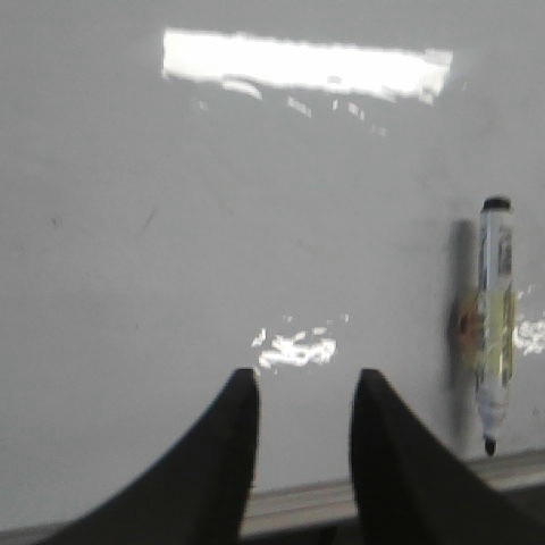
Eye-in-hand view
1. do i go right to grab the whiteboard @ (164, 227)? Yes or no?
No.
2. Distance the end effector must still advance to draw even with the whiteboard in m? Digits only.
0.135
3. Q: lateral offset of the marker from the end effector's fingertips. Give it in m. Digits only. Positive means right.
+0.092
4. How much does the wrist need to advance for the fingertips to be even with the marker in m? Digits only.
0.139
